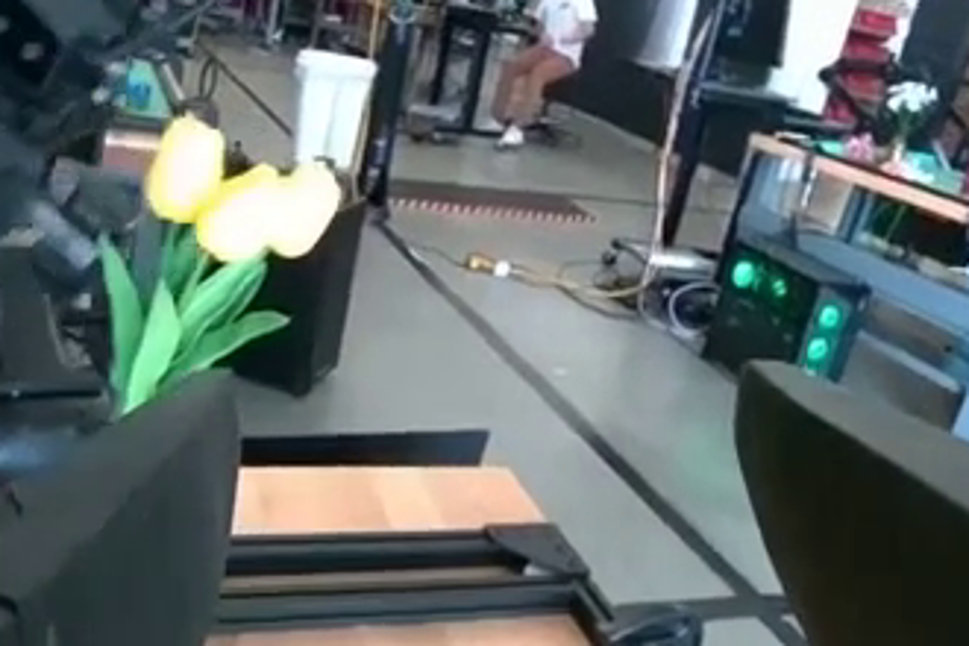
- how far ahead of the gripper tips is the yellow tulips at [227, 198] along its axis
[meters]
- 0.314m
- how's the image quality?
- Soft and a bit blurry, with blown-out highlights
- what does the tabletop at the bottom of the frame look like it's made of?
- It looks like wood, with a light brown finish.
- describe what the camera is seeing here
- A workshop or lab seen between two dark gripper fingers, with yellow tulips on the left, a wooden surface with black rails below, cables and a green-lit computer on the right, and a seated person in the back.
